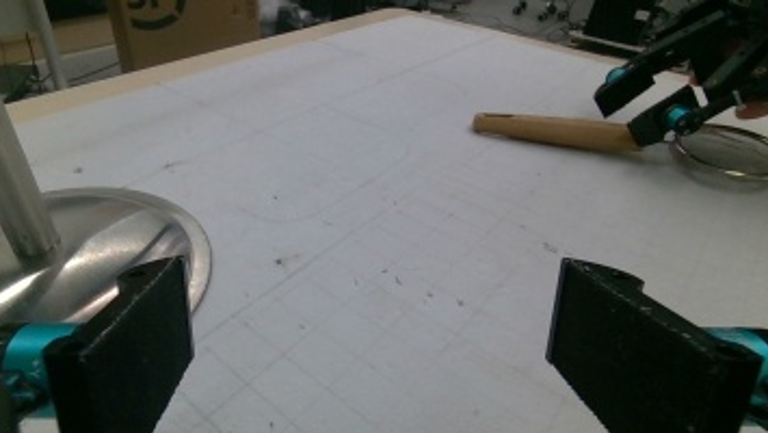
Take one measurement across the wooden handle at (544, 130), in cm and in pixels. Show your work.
Actual size ≈ 11.4 cm
Endpoints: (474, 123), (633, 139)
Apparent size = √((633 − 474)² + (139 − 123)²) = 160 px
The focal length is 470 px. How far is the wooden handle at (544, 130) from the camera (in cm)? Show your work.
Depth = focal length × actual size ÷ apparent size = 470 × 11.4 ÷ 160 = 33.5 cm
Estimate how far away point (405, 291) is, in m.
0.227
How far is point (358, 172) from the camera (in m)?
0.315
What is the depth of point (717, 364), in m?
0.062
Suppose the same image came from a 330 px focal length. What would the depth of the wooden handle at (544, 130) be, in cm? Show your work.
Depth = focal length × actual size ÷ apparent size = 330 × 11.4 ÷ 160 = 23.5 cm
